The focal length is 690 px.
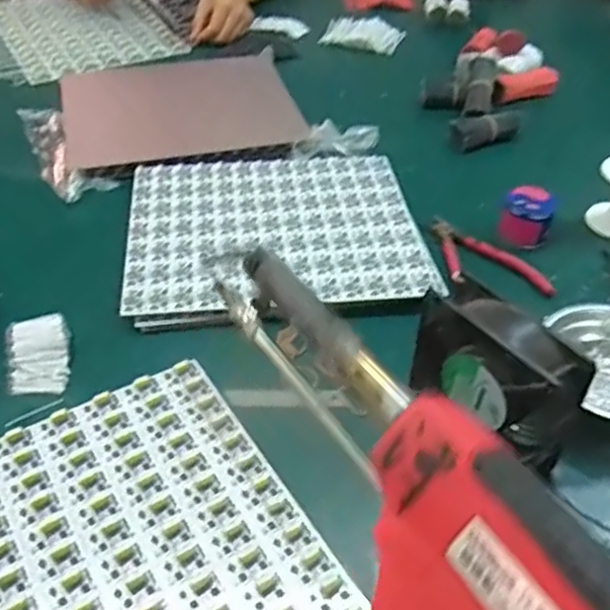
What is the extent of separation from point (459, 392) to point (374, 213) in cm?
27.5

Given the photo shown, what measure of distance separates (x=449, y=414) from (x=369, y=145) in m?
0.702

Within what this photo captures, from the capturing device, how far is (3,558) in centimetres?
45.9

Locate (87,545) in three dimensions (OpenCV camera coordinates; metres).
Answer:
(-0.148, 0.163, 0.469)

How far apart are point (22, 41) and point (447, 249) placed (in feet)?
2.465

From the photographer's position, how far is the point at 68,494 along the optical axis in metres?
0.497

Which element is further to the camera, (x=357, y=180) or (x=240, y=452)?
(x=357, y=180)

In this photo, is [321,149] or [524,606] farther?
[321,149]

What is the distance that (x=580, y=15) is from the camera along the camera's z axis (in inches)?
45.92

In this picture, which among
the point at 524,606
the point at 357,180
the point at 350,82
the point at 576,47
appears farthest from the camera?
the point at 576,47

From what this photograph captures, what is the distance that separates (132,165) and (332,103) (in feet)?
0.977

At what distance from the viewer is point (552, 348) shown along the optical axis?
470 millimetres

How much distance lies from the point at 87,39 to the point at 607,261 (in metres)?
0.794

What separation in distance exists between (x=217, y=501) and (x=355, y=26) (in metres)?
0.858

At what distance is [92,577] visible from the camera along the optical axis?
45.1 cm

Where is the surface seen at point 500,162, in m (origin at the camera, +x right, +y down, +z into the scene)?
(0.248, -0.181, 0.880)

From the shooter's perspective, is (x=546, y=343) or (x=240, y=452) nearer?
(x=546, y=343)

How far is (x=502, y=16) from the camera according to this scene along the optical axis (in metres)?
1.203

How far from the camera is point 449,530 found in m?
0.169

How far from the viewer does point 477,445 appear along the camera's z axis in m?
0.173

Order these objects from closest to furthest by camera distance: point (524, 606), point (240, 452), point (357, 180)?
point (524, 606) < point (240, 452) < point (357, 180)

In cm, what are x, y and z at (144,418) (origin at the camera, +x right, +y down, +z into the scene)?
(-12.8, 9.1, 55.1)

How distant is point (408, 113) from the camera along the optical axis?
951 millimetres
